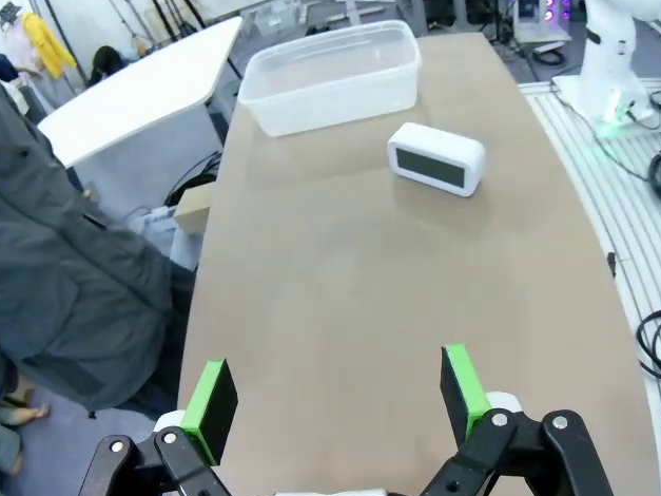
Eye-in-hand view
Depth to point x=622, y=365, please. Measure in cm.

It's about 34.5 cm away.

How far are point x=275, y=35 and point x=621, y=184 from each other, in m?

roughly 3.240 m

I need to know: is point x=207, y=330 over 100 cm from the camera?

no

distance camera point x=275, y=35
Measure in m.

Around 3.085 m.

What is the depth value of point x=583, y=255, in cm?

The depth is 43.3 cm.

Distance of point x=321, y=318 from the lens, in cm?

Approximately 49.0 cm.

